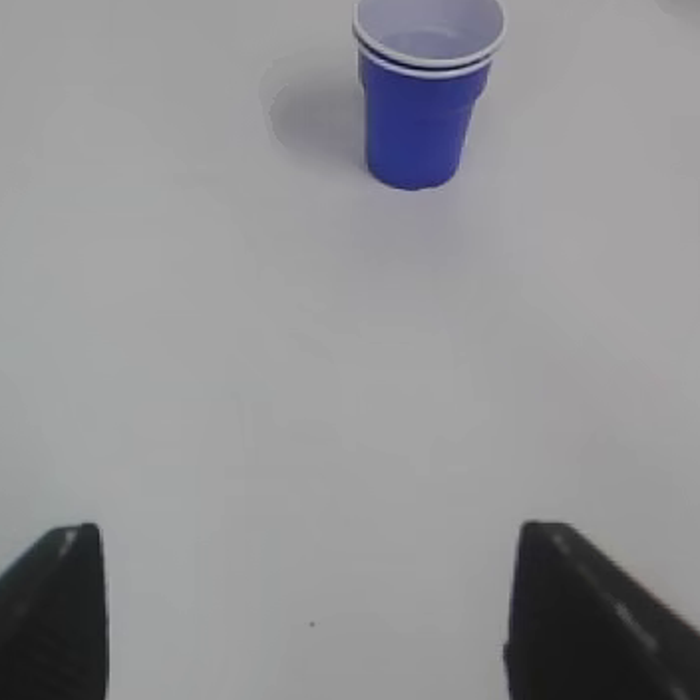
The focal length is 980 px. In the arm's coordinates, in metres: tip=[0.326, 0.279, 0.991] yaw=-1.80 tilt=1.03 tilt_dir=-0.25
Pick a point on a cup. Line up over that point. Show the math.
Cup: at (424, 94)
Going straight down, the gripper lands: below the picture
Error right in the picture ≈ 0.062 m
Error up in the picture ≈ 0.312 m
Picture right, in the arm's axes = (cos(yaw), sin(yaw)) = (cos(-1.80), sin(-1.80)) = (-0.227, -0.974)
Picture up, in the arm's axes = (-sin(yaw), cos(yaw)) = (0.974, -0.227)
Move = error right × picture right + error up × picture up = 0.062 × (-0.227, -0.974) + 0.312 × (0.974, -0.227) = (0.290, -0.131) m
Target = tip + move = (0.326, 0.279) + (0.290, -0.131) = (0.616, 0.148) m
Length of the move = √(0.290² + (-0.131)²) = 0.318 m
Lined up already (within 0.02 m)? 0.318 ≥ 0.02, so no
